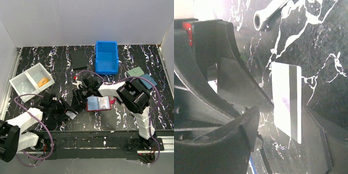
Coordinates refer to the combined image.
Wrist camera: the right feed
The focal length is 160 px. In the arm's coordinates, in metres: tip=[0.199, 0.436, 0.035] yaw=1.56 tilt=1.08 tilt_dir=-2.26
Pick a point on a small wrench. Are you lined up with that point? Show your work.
Small wrench: at (268, 15)
Going straight down, the gripper lands at: (298, 103)
Offset right in the image ≈ -0.042 m
Offset up in the image ≈ 0.089 m
Image right, in the arm's axes = (cos(yaw), sin(yaw)) = (cos(1.56), sin(1.56)) = (0.011, 1.000)
Image up, in the arm's axes = (-sin(yaw), cos(yaw)) = (-1.000, 0.011)
Move = offset right * image right + offset up * image up = -0.042 * (0.011, 1.000) + 0.089 * (-1.000, 0.011) = (-0.089, -0.041) m
Target = tip + move = (0.199, 0.436) + (-0.089, -0.041) = (0.110, 0.395) m
Distance to move = sqrt((-0.089)^2 + (-0.041)^2) = 0.098 m
Lined up (within 0.02 m)? 0.098 >= 0.02, so no
